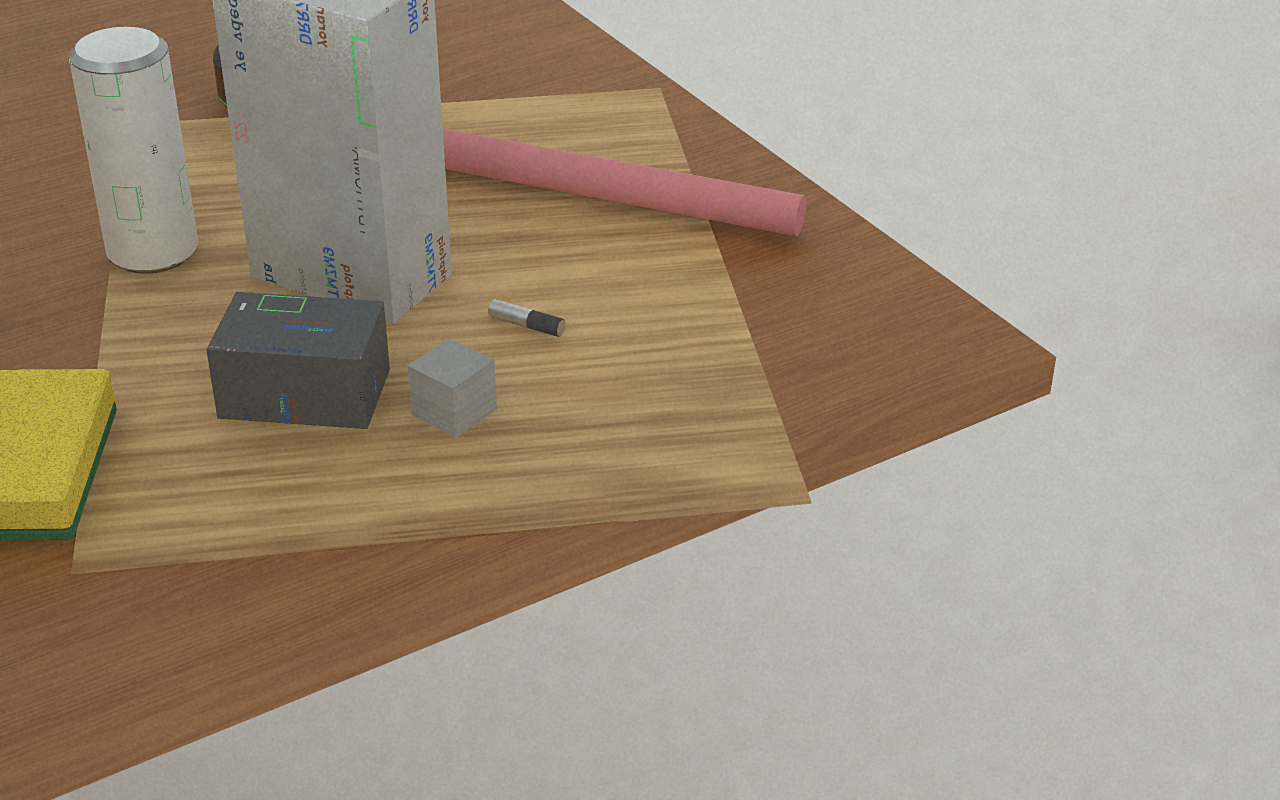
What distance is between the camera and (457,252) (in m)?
1.108

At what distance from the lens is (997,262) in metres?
2.800

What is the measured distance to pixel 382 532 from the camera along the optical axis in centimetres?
90.3

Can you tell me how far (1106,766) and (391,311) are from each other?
1224 millimetres

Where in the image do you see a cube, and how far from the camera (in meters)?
(452,387), 0.945 meters

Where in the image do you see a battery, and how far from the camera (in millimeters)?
(526, 317), 1037 millimeters

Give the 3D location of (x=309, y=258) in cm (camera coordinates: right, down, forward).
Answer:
(-18.5, -7.9, 105.1)

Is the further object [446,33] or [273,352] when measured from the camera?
[446,33]

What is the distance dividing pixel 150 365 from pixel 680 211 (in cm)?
32.7

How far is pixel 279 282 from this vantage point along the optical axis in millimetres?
1074

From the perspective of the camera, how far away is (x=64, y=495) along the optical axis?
0.884 meters

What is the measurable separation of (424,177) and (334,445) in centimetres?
16.6

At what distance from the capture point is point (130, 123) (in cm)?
102.6

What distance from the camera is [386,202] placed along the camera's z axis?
1002mm

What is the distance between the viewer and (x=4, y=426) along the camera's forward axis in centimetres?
92.5

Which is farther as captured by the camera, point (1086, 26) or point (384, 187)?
point (1086, 26)

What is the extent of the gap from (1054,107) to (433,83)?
7.756 feet

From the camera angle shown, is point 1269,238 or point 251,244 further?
point 1269,238

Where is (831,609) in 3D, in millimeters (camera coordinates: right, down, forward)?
(223, 244, 2186)
